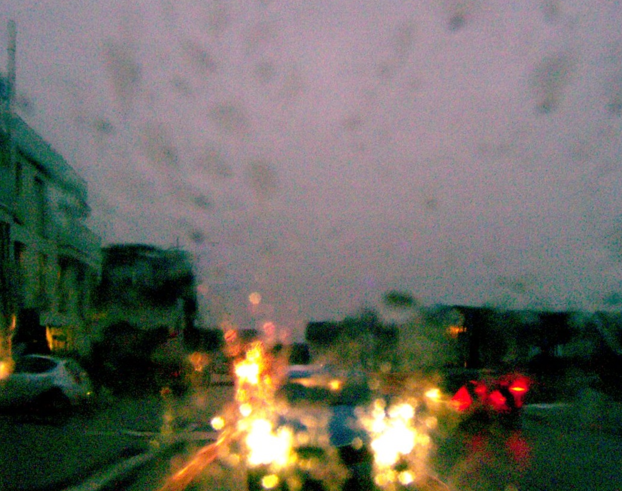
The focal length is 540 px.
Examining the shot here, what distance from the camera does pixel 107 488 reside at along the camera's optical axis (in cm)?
636

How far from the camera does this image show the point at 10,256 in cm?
2015

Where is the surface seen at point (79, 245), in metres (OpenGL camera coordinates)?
(-11.19, -0.15, -27.23)

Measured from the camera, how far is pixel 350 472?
209 inches

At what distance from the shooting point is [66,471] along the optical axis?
23.9 ft

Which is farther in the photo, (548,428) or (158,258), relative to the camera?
(158,258)

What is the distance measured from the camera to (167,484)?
6.68 metres

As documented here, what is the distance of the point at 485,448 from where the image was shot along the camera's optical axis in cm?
1026

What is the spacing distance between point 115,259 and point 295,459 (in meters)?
42.1

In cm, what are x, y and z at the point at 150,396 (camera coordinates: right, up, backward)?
(-671, -623, -2203)

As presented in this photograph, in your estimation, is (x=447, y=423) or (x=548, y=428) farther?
(x=447, y=423)

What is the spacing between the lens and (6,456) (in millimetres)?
8246

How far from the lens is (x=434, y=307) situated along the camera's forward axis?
2904 inches

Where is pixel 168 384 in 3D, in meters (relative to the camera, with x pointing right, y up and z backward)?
(-6.16, -5.92, -22.84)

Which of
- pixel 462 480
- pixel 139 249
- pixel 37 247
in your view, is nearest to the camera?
pixel 462 480

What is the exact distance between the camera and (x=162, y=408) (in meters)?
17.4

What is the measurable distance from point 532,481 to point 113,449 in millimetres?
6962

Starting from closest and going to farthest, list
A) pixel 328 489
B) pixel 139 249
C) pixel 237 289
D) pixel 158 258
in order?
pixel 328 489
pixel 158 258
pixel 139 249
pixel 237 289

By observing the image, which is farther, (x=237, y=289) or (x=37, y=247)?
(x=237, y=289)

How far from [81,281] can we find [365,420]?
26018 millimetres

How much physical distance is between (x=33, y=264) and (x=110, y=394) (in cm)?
913

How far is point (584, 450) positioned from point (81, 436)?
10.1 meters

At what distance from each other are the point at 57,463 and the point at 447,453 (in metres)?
6.94
